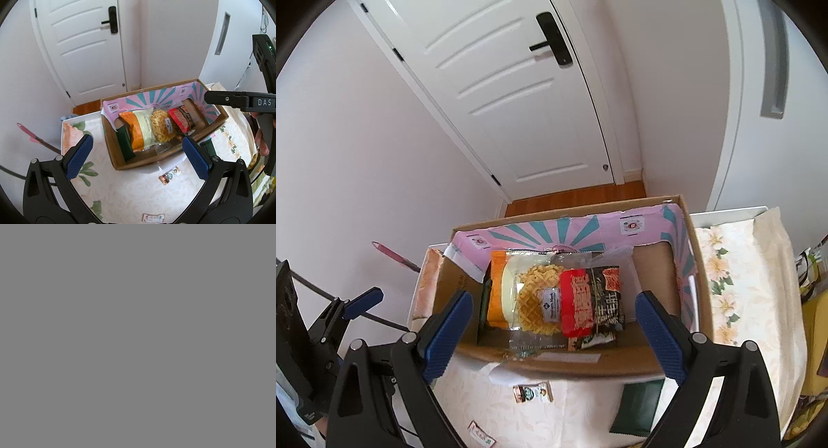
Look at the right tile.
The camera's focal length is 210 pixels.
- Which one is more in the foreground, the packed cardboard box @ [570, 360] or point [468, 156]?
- The packed cardboard box @ [570, 360].
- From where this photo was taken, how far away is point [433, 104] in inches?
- 33.3 inches.
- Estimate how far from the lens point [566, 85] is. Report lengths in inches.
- 31.0 inches.
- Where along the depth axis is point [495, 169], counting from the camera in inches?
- 51.1 inches.
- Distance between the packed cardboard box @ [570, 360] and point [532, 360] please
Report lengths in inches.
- 1.4 inches.
